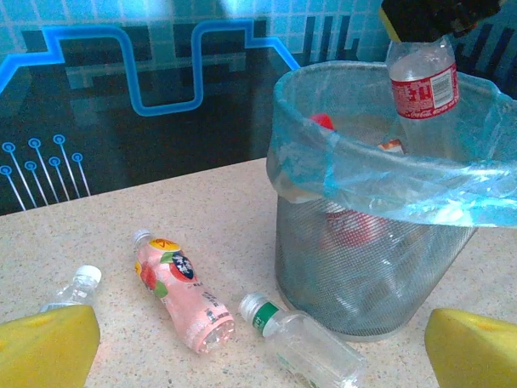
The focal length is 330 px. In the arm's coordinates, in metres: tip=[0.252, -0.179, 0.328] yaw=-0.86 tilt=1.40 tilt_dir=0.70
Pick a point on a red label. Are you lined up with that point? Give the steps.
Red label: at (424, 98)
Where the gripper would land if lowered vertically: below the picture
Gap right in the picture ≈ 0.153 m
Gap up in the picture ≈ 0.253 m
Picture right, in the arm's axes = (cos(yaw), sin(yaw)) = (cos(-0.86), sin(-0.86)) = (0.652, -0.758)
Picture up, in the arm's axes = (-sin(yaw), cos(yaw)) = (0.758, 0.652)
Move = gap right · picture right + gap up · picture up = 0.153 · (0.652, -0.758) + 0.253 · (0.758, 0.652) = (0.292, 0.049) m
Goal = tip + move = (0.252, -0.179) + (0.292, 0.049) = (0.544, -0.130) m
Distance to move = √(0.292² + 0.049²) = 0.296 m
Lined up (within 0.02 m)? 0.296 ≥ 0.02, so no
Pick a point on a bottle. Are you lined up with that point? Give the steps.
Bottle: at (203, 323)
Where the gripper would land if lowered vertically: below the picture
Gap right in the picture ≈ -0.046 m
Gap up in the picture ≈ 0.164 m
Picture right, in the arm's axes = (cos(yaw), sin(yaw)) = (cos(-0.86), sin(-0.86)) = (0.652, -0.758)
Picture up, in the arm's axes = (-sin(yaw), cos(yaw)) = (0.758, 0.652)
Move = gap right · picture right + gap up · picture up = -0.046 · (0.652, -0.758) + 0.164 · (0.758, 0.652) = (0.094, 0.142) m
Goal = tip + move = (0.252, -0.179) + (0.094, 0.142) = (0.346, -0.037) m
Distance to move = √(0.094² + 0.142²) = 0.170 m
Lined up (within 0.02 m)? 0.170 ≥ 0.02, so no
